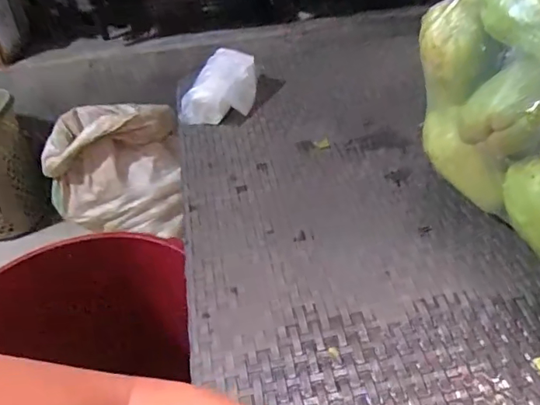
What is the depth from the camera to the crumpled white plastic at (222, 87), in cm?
75.4
